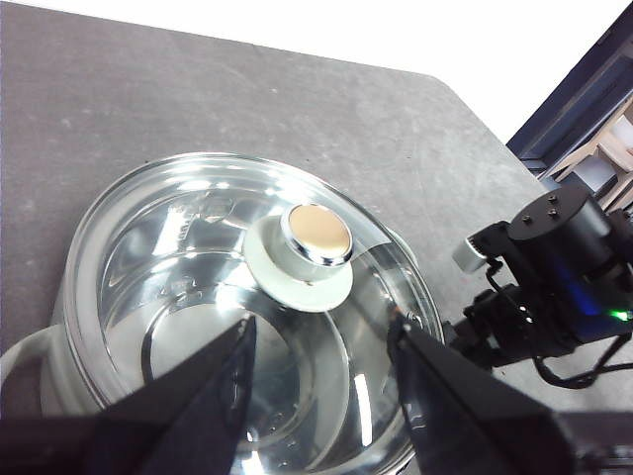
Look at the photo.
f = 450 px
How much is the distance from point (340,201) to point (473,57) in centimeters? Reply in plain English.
It comes to 96.1 centimeters.
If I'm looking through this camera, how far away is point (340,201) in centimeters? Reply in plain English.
That's 36.7 centimeters.
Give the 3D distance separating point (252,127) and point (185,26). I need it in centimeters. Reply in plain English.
Just about 22.6 centimeters.
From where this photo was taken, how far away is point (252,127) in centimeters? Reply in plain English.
Close to 63.3 centimeters.
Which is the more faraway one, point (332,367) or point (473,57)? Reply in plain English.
Point (473,57) is further away.
